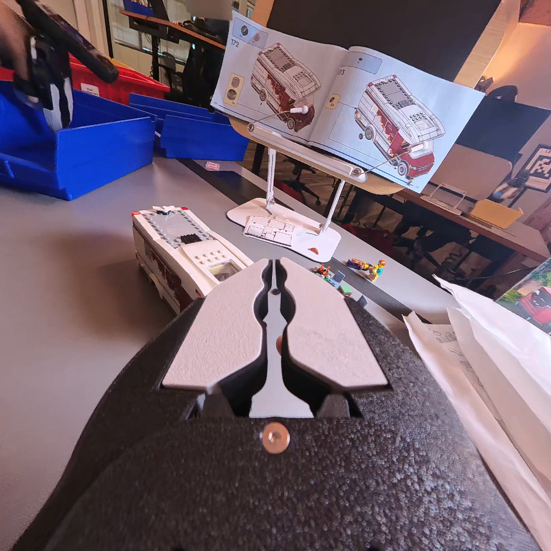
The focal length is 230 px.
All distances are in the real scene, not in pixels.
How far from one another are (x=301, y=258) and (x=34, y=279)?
0.35 meters

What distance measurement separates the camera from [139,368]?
6.8 centimetres

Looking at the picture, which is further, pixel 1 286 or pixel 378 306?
pixel 378 306

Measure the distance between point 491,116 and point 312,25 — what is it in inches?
51.52

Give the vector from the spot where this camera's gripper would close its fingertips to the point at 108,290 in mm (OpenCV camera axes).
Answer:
(-184, 25, 111)

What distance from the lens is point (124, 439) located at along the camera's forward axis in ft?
0.17

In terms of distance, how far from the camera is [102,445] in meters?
0.05

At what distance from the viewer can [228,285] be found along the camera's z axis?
0.337ft

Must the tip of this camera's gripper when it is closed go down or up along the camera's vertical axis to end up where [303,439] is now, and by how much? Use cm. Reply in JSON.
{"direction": "down", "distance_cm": 4.3}

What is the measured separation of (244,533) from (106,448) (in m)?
0.04

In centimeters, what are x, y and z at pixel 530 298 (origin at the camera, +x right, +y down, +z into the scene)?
(39.3, 3.5, 35.6)

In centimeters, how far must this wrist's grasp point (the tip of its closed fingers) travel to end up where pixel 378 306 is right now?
28.6

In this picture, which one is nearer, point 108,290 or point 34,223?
point 108,290

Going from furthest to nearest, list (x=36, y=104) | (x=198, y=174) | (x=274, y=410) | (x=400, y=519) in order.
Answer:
(x=198, y=174)
(x=36, y=104)
(x=274, y=410)
(x=400, y=519)

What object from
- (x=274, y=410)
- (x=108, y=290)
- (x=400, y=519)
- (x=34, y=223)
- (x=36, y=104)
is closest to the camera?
(x=400, y=519)

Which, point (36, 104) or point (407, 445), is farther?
point (36, 104)

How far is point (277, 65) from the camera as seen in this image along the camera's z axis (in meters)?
0.36

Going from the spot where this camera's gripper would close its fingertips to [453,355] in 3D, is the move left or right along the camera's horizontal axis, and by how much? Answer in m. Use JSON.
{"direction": "right", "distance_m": 0.242}

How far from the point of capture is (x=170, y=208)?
0.27 m

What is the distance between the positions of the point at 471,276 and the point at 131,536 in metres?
2.08

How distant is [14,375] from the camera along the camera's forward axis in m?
0.17

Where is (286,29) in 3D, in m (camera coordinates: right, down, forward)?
(0.017, -0.368, 0.346)

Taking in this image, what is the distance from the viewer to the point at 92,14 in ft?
13.63

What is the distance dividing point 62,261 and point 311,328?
1.058ft

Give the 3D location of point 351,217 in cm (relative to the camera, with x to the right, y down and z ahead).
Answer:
(63.5, -48.8, 193.3)

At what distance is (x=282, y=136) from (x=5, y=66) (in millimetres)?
455

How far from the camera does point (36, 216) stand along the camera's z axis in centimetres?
31.3
